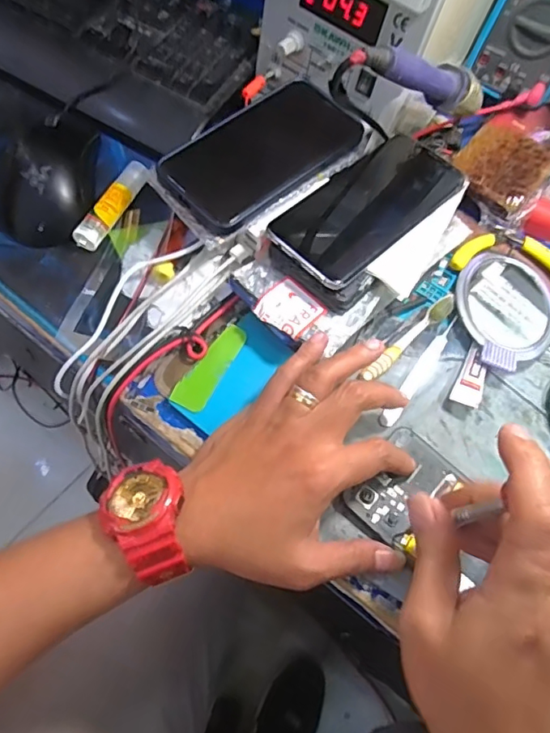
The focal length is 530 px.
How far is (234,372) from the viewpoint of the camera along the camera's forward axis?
38.6 centimetres

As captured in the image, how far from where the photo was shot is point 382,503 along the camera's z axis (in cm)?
35.0

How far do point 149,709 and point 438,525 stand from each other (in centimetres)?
36.7

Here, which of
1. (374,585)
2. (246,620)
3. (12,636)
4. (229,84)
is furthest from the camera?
(246,620)

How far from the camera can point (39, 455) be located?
120.2 centimetres

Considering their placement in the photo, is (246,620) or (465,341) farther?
(246,620)

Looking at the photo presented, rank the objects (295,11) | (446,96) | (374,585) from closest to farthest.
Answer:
(374,585), (446,96), (295,11)

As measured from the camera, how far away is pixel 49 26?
0.480 meters

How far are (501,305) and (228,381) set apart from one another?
0.334m

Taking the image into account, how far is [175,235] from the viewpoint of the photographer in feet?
1.380

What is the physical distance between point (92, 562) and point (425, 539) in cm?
18.1

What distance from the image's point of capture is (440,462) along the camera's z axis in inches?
14.35

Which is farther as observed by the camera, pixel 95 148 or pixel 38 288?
pixel 95 148

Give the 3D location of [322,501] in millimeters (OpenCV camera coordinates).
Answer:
(27, 78, 309)

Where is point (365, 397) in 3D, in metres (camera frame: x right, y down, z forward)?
(0.056, 0.019, 0.329)

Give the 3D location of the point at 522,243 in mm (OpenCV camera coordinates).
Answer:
(209, -104, 458)

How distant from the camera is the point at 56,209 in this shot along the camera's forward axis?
0.415m

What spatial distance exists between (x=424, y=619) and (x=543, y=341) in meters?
0.257

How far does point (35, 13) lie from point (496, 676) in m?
0.609

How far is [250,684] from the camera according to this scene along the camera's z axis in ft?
3.325

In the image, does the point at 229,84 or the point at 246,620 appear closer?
the point at 229,84

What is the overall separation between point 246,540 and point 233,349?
141 mm

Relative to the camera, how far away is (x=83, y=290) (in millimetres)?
404
